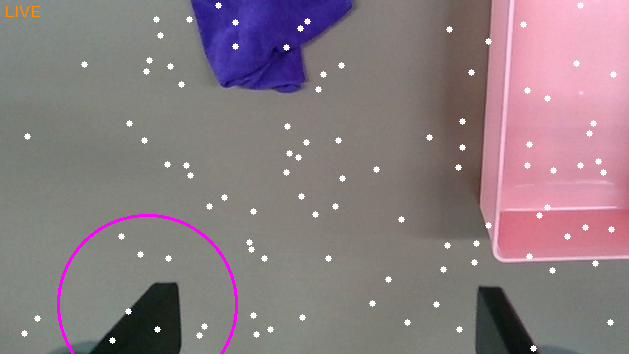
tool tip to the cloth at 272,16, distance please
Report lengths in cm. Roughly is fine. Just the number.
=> 43
